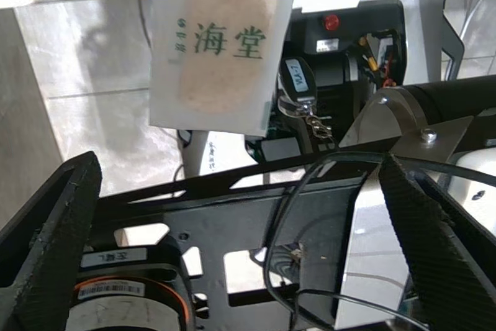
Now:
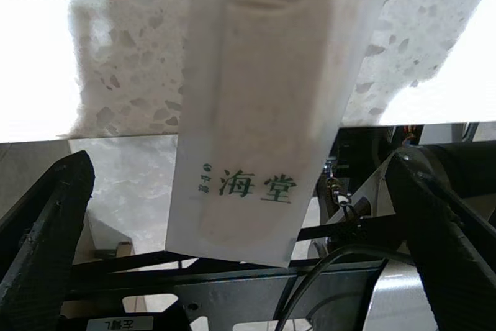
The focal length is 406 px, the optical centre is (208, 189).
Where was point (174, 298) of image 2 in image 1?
[165, 228]
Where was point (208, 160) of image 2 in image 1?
[182, 14]
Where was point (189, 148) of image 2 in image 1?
[164, 4]
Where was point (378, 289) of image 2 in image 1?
[359, 207]
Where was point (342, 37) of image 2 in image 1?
out of view
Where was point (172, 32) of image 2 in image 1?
out of view
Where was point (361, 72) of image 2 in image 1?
out of view
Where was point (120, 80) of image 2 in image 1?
out of view
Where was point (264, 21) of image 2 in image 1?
out of view
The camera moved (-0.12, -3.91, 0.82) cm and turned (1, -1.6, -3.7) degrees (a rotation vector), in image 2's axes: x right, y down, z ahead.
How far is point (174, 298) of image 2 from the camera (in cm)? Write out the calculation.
In image 1: (165, 228)
Lens distortion: small
Without the rotation = (165, 228) rotated by (-1, 1.6, 3.7) degrees = (174, 233)
Disparity in y = 233 - 298 = -65 px
Pixels from centre = 233 - 189 = 44 px
Depth = (focal length · move down - pixels from centre · move ahead) / disparity = (406 · (-3.91) - 44 · 0.82) / (-65) = (-1587.46 - 36.08) / (-65) = -1623.54 / (-65) = 25.0 cm
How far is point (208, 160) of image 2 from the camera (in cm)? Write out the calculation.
In image 1: (182, 14)
Lens distortion: small
Without the rotation = (182, 14) rotated by (-1, 1.6, 3.7) degrees = (205, 22)
Disparity in y = 22 - 160 = -138 px
Pixels from centre = 22 - 189 = -167 px
Depth = (focal length · move down - pixels from centre · move ahead) / disparity = (406 · (-3.91) - (-167) · 0.82) / (-138) = (-1587.46 - (-136.94)) / (-138) = -1450.52 / (-138) = 10.5 cm
